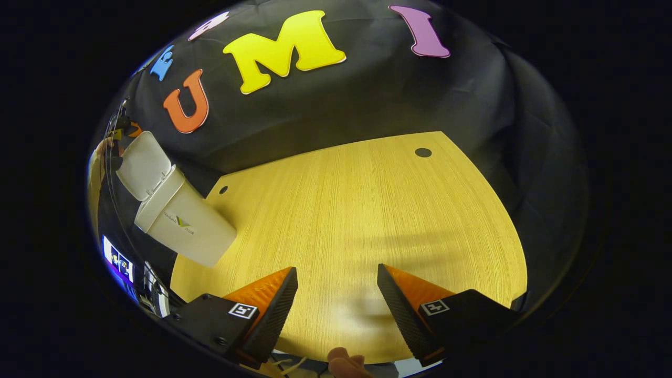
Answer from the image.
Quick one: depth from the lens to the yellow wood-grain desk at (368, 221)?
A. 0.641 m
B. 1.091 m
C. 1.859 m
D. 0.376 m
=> D
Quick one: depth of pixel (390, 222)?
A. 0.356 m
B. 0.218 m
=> A
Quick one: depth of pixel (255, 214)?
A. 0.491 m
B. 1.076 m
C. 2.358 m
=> A
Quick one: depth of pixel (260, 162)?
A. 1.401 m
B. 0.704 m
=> B
